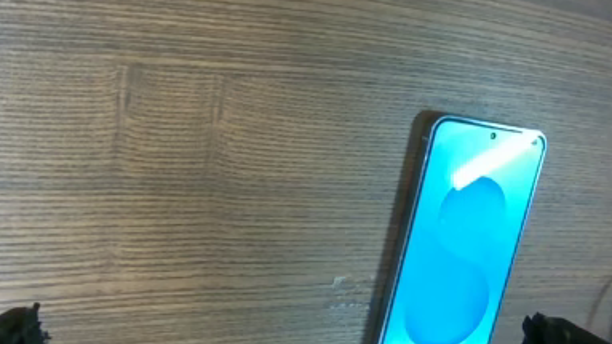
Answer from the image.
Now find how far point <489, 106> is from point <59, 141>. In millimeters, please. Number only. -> 196
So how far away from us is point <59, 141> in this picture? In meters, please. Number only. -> 0.190
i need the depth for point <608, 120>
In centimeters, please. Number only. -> 29.0
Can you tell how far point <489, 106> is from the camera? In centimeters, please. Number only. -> 25.8
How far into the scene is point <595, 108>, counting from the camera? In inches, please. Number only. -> 11.2
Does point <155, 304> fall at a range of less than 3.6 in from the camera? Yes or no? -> no
